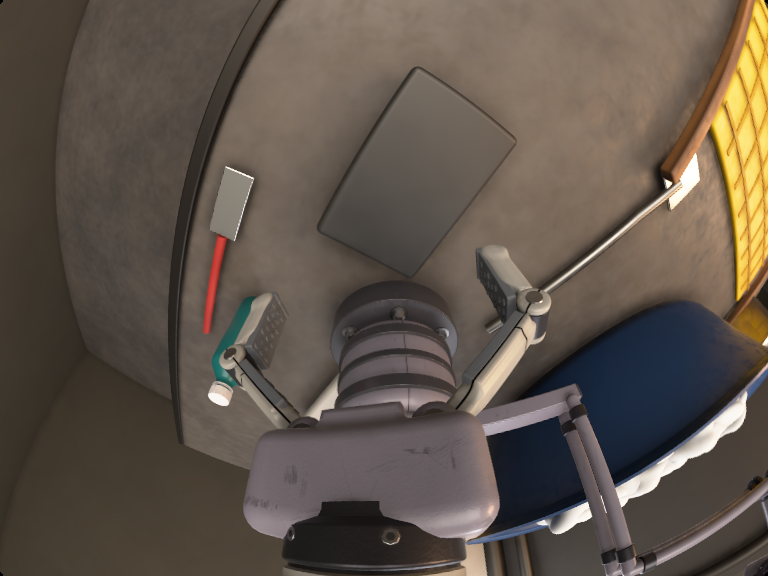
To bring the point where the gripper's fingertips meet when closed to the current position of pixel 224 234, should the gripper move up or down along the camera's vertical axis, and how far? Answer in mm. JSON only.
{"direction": "up", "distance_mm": 73}

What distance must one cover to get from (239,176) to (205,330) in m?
0.30

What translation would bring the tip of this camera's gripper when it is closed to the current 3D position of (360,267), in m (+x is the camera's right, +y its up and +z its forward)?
(-0.029, 0.027, 0.279)

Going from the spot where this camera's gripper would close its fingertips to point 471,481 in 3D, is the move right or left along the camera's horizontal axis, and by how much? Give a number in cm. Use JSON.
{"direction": "right", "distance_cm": 2.0}

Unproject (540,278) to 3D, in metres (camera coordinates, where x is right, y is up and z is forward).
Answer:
(0.257, 0.016, 0.424)

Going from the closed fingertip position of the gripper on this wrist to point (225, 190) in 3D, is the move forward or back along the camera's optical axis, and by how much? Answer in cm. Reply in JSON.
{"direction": "forward", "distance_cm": 19.1}

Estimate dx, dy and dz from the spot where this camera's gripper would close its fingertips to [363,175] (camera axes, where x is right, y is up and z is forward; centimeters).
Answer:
(-1.8, 11.7, 15.9)

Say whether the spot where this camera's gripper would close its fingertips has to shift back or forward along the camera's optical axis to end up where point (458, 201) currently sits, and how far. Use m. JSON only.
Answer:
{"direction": "forward", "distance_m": 0.177}

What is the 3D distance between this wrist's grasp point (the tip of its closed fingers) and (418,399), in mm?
205

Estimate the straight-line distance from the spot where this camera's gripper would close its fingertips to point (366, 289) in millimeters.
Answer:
289

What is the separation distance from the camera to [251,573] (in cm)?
129.7

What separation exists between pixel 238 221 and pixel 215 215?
0.121 feet

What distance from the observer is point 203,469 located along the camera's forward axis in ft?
5.86

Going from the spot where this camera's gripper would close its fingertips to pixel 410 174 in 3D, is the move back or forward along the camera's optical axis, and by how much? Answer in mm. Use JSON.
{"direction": "forward", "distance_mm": 159}

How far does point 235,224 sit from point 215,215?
0.03 meters

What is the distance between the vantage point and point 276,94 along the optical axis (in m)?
0.27

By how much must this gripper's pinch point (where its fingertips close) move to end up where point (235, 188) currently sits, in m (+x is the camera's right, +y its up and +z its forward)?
(-0.186, 0.125, 0.191)

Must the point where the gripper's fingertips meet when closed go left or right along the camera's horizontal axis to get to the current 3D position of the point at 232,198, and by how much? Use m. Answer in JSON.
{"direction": "left", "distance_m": 0.194}

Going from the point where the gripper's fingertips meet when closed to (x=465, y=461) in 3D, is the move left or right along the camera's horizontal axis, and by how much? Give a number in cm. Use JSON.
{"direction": "right", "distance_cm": 1.9}

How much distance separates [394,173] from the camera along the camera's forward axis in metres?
0.29
